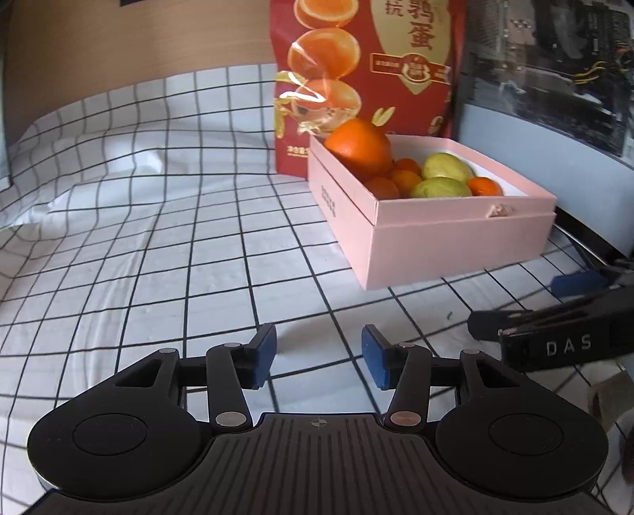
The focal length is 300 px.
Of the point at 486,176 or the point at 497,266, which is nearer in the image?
the point at 497,266

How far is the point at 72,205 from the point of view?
0.938ft

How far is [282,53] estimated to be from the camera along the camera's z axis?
0.311m

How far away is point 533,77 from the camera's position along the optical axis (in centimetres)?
26.8

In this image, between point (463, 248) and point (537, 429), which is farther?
point (463, 248)

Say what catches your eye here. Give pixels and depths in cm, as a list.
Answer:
- glossy red bag (369, 71): 30.8 cm
- checked cloth (159, 238): 26.9 cm

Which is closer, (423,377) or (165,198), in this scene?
(423,377)

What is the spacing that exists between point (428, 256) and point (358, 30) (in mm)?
290

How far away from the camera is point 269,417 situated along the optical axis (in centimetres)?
6.1

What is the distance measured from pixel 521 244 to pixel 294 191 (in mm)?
262

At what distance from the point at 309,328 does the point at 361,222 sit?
78mm

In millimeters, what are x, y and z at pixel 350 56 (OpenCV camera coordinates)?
(40, -249, 297)

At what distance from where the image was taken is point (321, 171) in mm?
288

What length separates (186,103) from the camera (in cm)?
36.4

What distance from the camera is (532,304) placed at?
192 millimetres

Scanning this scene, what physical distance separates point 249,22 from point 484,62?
0.375 meters

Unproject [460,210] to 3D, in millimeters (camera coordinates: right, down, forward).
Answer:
(99, -35, 188)

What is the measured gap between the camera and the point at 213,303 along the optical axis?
198 mm
